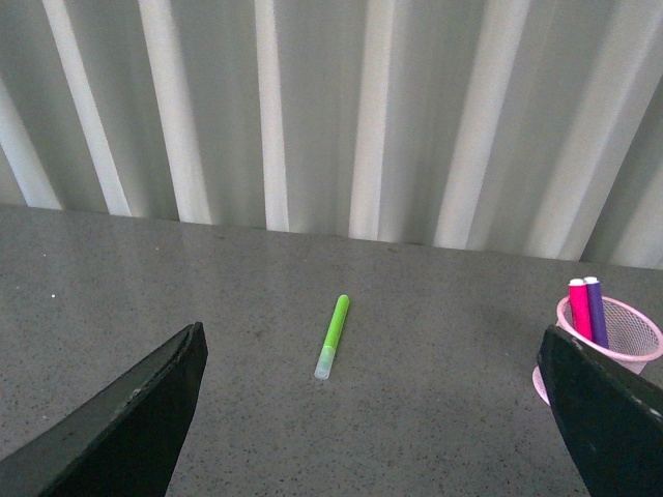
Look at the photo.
Who is nearer to the camera, point (92, 40) or point (285, 439)?
Answer: Point (285, 439)
how far away is point (555, 79) from the camera in this shot
Use inches.
Answer: 22.1 in
Measure how far point (459, 154) and point (285, 439) are from each other. Use inches.
Answer: 18.0 in
Could you tell me how far apart point (419, 193) and point (555, 79) really are? Use inches.
Answer: 9.6 in
